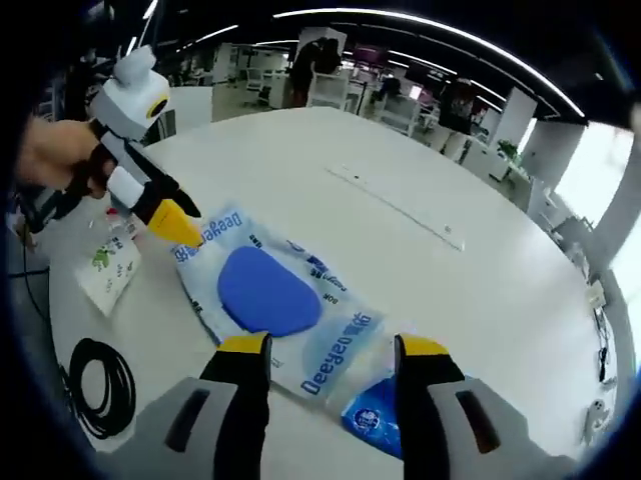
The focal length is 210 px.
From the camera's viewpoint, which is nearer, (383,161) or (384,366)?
(384,366)

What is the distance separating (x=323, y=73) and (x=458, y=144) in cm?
210.3

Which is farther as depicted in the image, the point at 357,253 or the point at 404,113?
the point at 404,113

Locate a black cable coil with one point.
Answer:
[95,385]

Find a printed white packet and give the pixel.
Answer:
[110,265]

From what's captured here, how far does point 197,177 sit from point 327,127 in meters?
0.461

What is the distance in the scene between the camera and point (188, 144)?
15.66 inches

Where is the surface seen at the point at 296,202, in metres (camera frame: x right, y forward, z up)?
(-0.050, 0.308, 0.062)

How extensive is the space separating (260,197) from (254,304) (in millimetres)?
179

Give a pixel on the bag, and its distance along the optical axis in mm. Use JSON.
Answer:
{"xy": [279, 310], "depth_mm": 177}

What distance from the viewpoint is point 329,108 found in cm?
89.2

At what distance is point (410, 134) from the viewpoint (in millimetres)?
2293

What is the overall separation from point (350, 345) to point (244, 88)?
539.6 centimetres

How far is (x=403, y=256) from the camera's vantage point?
0.897 ft

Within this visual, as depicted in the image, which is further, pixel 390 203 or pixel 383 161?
pixel 383 161

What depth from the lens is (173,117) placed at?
120.8 centimetres

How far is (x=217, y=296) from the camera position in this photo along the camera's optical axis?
6.94 inches

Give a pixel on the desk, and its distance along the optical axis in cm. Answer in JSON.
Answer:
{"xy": [420, 210], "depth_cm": 36.7}

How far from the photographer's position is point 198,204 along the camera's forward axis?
0.264 m

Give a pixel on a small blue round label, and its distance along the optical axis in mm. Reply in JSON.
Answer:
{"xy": [371, 421], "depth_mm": 123}

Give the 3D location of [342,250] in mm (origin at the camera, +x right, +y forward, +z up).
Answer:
(14, 259, -8)

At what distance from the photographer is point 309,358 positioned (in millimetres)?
153
